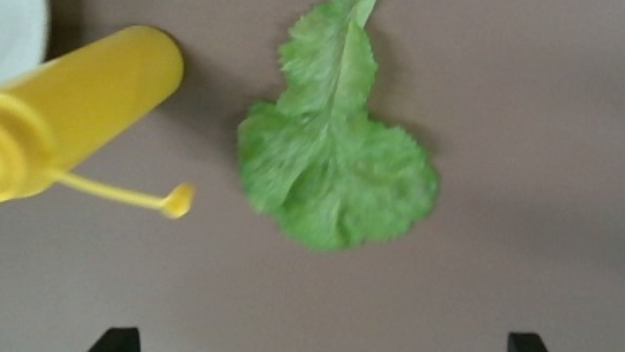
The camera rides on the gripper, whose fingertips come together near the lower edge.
the lettuce at pixel column 336, row 134 forward separation from fingertips along the approach axis: 8.1 inches
gripper-frame up/down to the lettuce at pixel column 336, row 134: up: 1.1 inches
